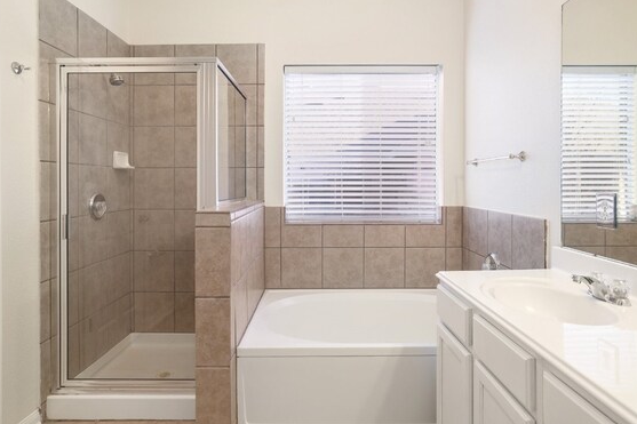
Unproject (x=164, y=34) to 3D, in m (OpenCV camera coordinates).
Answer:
(-1.06, -1.21, 2.72)

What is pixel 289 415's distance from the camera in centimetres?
188

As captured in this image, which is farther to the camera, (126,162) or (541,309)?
(126,162)

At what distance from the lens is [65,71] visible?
6.43 ft

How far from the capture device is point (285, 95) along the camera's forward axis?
9.15 ft

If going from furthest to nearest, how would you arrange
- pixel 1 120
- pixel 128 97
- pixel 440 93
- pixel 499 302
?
pixel 440 93 → pixel 128 97 → pixel 1 120 → pixel 499 302

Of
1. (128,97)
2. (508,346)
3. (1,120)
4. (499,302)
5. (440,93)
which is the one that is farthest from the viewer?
(440,93)

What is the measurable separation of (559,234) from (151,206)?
6.55ft

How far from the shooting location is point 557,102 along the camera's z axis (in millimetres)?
1728

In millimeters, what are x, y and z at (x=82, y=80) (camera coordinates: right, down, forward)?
(-1191, -665, 1999)

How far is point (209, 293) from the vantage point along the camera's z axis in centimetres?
171

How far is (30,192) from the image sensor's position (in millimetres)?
1822

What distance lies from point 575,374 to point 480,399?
537 mm

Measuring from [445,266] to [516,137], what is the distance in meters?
1.08

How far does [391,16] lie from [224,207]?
1.81 m

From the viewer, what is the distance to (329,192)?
2845 millimetres

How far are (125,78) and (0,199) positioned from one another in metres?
0.81

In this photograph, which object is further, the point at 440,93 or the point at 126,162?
the point at 440,93

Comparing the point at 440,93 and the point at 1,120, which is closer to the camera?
the point at 1,120

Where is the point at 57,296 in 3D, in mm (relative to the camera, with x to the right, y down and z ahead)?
(-1300, 421, 1991)

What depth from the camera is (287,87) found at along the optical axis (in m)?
2.80

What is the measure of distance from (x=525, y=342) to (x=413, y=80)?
219 centimetres

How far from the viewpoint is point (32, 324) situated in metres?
1.86
